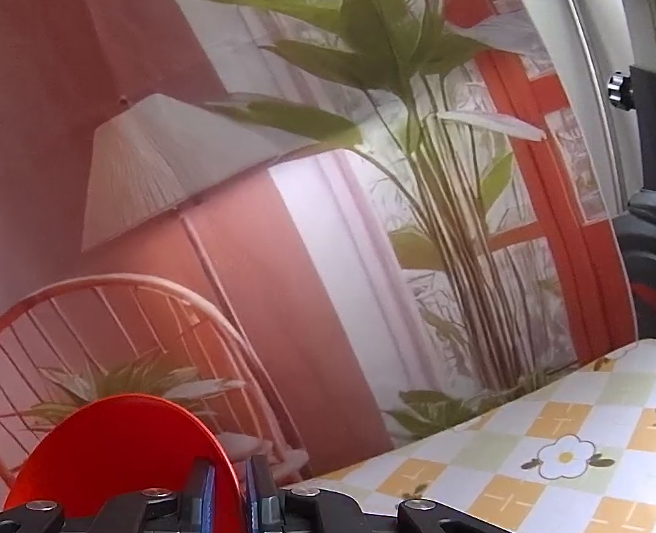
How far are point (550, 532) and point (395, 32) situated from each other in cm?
53.4

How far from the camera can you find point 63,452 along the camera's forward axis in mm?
171

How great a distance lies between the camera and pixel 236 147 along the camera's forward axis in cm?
57.6

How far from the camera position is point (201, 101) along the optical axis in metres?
0.554

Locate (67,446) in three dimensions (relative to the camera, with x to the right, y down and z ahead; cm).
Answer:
(-9.7, 6.7, 17.3)

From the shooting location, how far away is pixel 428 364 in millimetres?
677

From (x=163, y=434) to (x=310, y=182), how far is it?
45.8 cm

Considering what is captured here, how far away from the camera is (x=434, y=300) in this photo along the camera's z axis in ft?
2.159

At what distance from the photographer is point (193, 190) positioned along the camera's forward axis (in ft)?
1.889

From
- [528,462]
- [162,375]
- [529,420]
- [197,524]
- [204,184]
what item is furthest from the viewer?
[162,375]

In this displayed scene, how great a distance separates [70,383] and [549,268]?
2.095 feet

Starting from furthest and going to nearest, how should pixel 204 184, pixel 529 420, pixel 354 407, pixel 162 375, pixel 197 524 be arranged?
pixel 354 407, pixel 162 375, pixel 204 184, pixel 529 420, pixel 197 524

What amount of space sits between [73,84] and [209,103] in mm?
156

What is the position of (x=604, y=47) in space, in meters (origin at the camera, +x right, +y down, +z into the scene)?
(0.600, -0.472, 0.938)

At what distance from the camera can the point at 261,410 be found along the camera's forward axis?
0.671 m

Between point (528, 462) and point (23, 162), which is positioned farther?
point (23, 162)

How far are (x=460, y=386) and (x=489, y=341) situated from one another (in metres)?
0.072

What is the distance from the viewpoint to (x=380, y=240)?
2.085ft

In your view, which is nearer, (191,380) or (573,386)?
(573,386)

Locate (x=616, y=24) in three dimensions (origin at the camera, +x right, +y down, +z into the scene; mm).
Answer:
(602, -500, 873)

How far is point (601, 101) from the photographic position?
3.085 ft

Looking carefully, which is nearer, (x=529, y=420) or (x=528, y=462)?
(x=528, y=462)

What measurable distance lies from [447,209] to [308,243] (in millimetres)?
174
